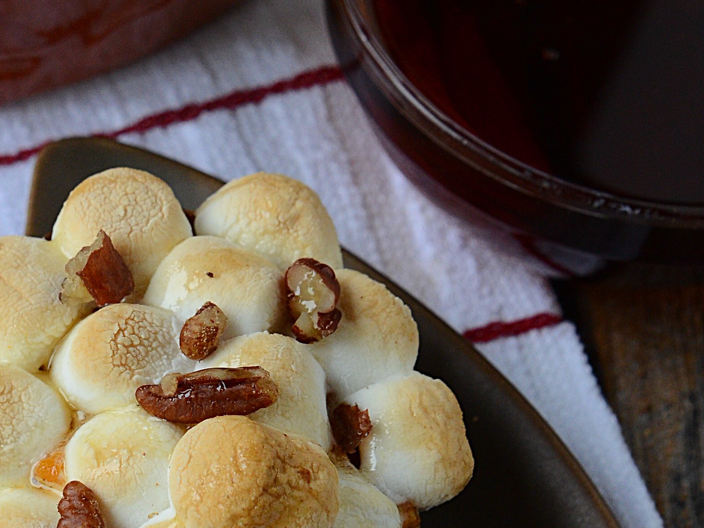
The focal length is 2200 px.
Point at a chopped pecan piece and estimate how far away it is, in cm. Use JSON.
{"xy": [208, 395], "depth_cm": 25.8}
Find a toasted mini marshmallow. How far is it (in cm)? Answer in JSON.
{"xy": [253, 490], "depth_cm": 24.7}
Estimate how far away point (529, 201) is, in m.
0.296
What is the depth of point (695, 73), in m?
0.314
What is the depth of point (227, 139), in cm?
32.7
